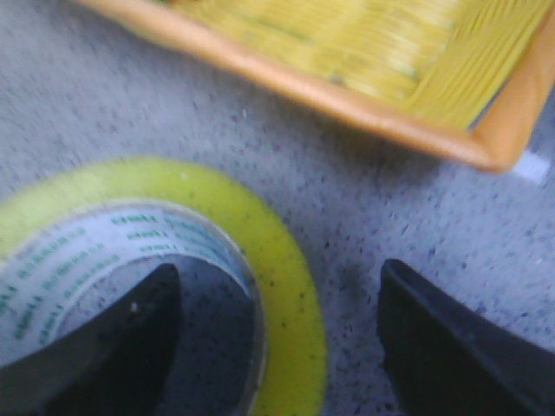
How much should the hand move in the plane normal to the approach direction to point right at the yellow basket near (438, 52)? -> 6.9 cm to the right and 6.3 cm up
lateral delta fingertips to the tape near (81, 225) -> 6.0 cm to the left
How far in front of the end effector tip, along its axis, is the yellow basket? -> 9.0 cm
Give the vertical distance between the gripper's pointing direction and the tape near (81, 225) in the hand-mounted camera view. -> 1.5 cm up
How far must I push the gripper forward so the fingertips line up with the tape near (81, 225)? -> 2.5 cm
